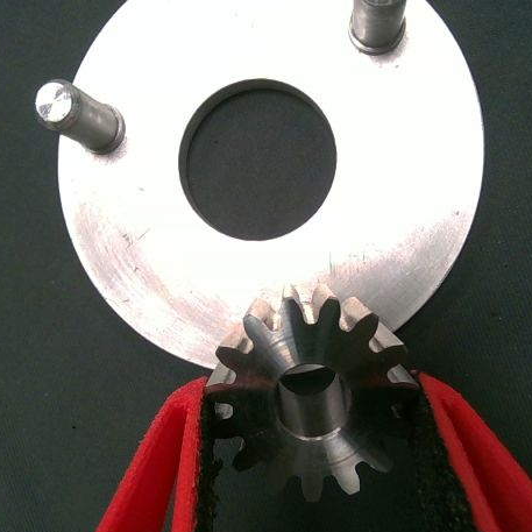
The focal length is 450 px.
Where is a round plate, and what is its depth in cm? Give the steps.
Pixel: (384, 239)
Opposite edges: (59, 183), (480, 183)
Apparent size = 480 - 59 = 421 px
Actual size ≈ 13.0 cm
Depth = focal length × actual size / apparent size = 450 × 13.0 / 421 = 13.9 cm
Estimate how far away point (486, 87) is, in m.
0.13
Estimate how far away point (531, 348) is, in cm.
13.5
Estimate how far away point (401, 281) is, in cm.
13.3
